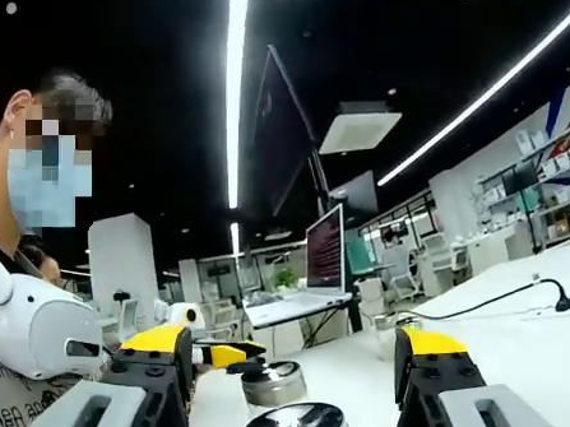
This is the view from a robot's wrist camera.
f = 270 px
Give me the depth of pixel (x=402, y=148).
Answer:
The camera is 171in from pixel (x=402, y=148).
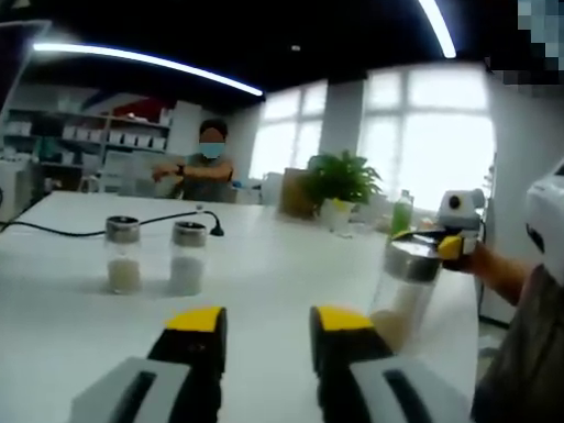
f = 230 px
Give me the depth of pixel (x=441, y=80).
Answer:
The camera is 75in from pixel (x=441, y=80).
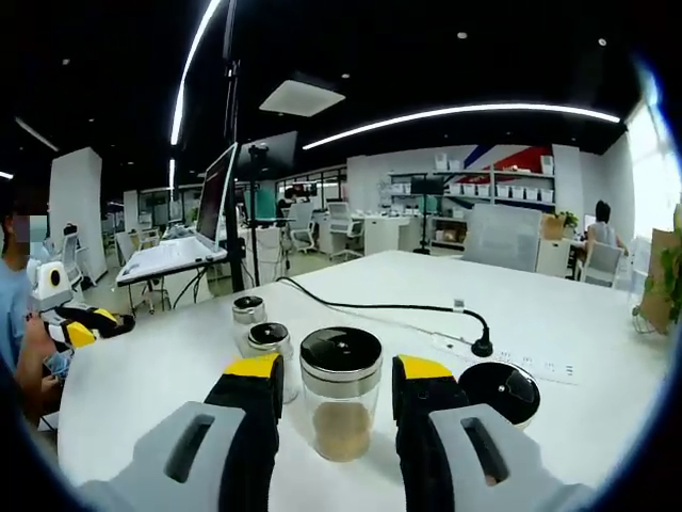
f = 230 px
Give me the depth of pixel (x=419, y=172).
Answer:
The camera is 184in from pixel (x=419, y=172).
